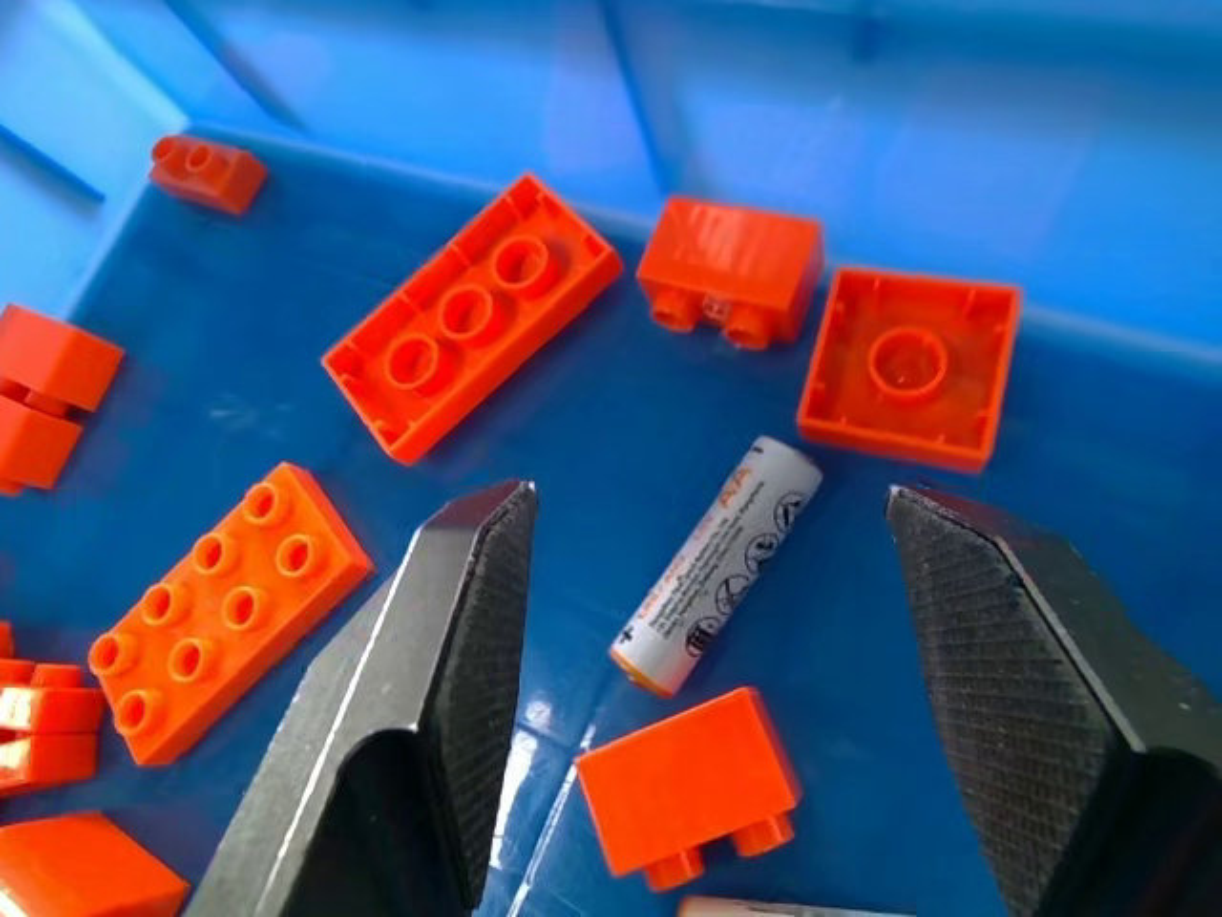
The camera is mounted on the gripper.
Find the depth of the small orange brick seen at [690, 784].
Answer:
12.0 cm
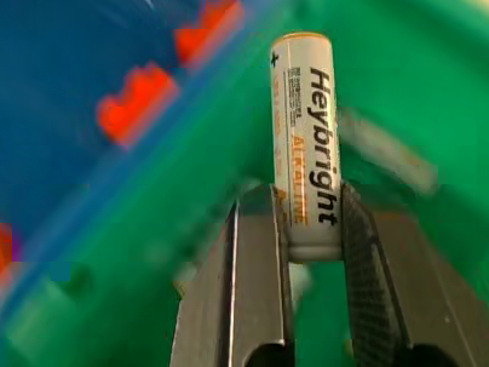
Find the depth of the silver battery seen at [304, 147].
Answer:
9.9 cm
